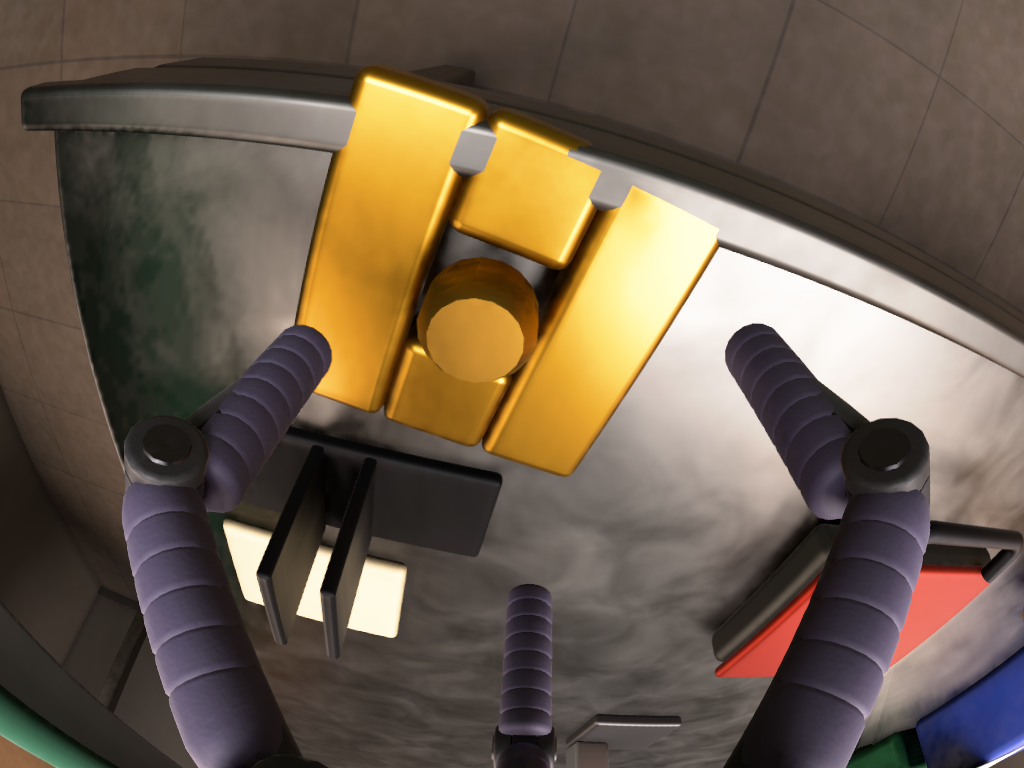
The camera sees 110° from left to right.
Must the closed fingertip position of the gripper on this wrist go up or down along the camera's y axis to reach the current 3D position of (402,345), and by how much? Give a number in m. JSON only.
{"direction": "up", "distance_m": 0.030}

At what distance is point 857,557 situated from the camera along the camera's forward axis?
0.055 m

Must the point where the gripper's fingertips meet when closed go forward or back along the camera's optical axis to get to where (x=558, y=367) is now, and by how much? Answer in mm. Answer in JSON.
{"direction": "forward", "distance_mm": 49}

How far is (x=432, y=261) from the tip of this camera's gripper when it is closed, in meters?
0.074

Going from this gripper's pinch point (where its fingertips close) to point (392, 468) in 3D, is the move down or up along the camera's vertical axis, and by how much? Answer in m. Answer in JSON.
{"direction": "down", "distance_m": 0.020}

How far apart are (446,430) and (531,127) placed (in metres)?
0.112

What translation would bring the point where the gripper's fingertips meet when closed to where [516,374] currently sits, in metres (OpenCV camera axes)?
(-0.002, -0.020, 0.056)

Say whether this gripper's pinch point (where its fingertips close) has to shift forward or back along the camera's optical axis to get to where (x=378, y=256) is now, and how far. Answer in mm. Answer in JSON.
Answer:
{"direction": "forward", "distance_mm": 28}

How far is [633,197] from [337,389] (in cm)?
12.2

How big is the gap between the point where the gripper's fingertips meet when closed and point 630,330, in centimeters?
6.2

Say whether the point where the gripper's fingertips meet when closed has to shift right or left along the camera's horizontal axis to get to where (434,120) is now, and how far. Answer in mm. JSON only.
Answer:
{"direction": "left", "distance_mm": 25}

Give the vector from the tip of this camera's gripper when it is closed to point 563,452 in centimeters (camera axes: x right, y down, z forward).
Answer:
(1.6, 1.0, 7.2)

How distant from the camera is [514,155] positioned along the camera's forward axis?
0.138 meters

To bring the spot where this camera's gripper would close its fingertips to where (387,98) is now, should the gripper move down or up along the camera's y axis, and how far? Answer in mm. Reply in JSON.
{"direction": "up", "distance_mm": 94}

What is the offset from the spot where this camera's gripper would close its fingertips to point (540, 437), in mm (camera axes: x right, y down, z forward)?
(7, 4, 68)

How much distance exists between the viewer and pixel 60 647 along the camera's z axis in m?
1.647

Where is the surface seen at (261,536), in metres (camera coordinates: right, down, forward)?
(-0.139, 0.085, 0.266)

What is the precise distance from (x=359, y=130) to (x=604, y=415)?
125mm

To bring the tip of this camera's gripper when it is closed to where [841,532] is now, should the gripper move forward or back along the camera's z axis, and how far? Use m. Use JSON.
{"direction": "back", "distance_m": 0.068}

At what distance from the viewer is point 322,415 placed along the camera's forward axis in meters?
0.220
